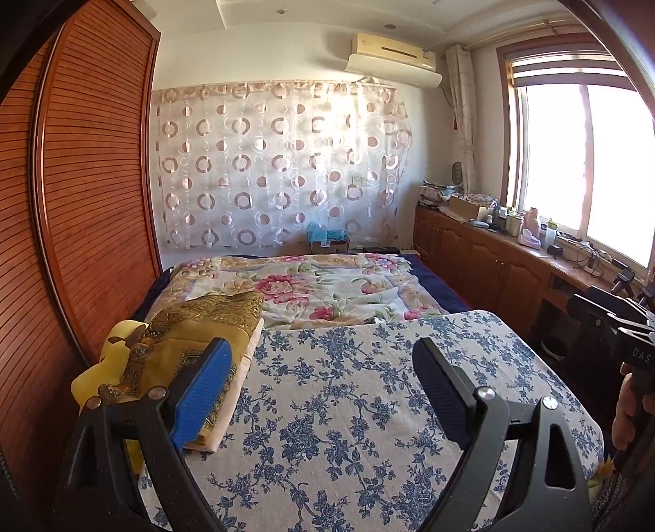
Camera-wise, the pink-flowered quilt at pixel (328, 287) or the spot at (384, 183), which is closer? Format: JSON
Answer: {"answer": "pink-flowered quilt at pixel (328, 287)"}
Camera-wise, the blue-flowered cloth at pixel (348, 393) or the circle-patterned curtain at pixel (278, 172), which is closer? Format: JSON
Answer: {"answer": "blue-flowered cloth"}
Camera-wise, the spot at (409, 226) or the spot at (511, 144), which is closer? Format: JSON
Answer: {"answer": "spot at (511, 144)"}
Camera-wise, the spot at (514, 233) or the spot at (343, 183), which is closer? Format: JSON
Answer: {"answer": "spot at (514, 233)"}
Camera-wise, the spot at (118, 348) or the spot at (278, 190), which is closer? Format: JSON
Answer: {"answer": "spot at (118, 348)"}
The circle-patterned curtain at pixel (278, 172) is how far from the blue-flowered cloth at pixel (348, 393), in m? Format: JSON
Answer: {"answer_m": 1.90}
